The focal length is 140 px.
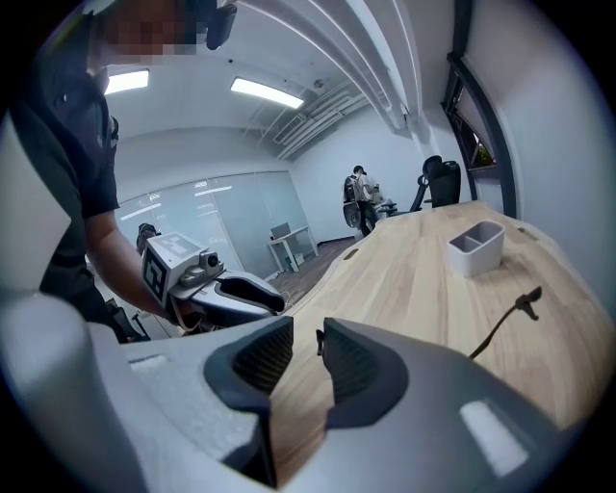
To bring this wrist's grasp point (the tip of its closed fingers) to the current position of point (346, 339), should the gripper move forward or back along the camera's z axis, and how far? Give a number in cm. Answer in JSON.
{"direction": "back", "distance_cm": 3.1}

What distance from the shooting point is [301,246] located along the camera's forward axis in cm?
366.9

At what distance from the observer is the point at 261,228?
3.119 metres

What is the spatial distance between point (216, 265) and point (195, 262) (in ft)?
0.100

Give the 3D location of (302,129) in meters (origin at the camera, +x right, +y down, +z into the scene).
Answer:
(-0.149, -2.632, 2.780)

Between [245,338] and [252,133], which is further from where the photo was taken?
[252,133]

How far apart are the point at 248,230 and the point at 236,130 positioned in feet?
8.266

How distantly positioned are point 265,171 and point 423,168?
3.363 metres

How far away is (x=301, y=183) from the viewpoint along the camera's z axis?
12.801 feet

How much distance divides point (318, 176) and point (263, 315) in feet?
12.798

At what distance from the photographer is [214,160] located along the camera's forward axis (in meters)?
2.418

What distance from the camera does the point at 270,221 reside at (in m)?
3.320

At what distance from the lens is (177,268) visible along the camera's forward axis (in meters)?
0.134

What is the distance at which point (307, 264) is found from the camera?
3.253 m

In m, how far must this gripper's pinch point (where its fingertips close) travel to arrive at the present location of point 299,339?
0.228

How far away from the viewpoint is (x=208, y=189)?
237.3cm

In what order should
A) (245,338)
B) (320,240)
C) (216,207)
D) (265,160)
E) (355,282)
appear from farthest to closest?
(320,240), (265,160), (216,207), (355,282), (245,338)

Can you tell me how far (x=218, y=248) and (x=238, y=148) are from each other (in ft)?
7.641

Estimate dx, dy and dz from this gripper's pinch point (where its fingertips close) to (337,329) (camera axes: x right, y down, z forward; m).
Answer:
(0.026, 0.003, -0.019)

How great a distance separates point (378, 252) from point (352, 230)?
123.83 inches

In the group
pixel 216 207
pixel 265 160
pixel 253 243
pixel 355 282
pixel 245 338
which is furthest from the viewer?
pixel 265 160

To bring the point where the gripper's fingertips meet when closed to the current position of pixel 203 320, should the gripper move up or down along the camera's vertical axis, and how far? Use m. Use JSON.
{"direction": "down", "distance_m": 0.048}

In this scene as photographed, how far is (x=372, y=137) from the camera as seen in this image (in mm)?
2488

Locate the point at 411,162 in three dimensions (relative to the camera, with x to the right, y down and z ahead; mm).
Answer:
(1991, -1619, 2252)

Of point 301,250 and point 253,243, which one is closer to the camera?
point 253,243

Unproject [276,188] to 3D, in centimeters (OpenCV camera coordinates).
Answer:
(-83.7, -146.7, 353.8)
